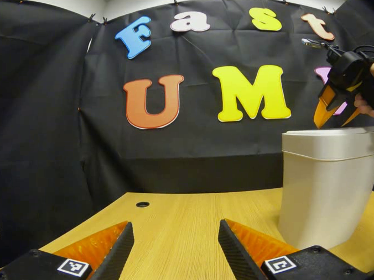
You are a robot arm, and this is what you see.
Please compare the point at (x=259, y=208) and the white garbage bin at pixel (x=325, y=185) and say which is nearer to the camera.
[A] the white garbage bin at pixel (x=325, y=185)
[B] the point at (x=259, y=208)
A
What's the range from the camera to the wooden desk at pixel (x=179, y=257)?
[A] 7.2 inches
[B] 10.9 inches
B
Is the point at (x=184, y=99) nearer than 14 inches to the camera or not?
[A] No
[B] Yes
A
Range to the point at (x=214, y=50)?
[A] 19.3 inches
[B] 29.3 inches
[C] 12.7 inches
B
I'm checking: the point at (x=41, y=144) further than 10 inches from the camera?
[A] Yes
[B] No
A
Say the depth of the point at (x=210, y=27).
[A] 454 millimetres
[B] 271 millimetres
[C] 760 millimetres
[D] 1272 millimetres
C
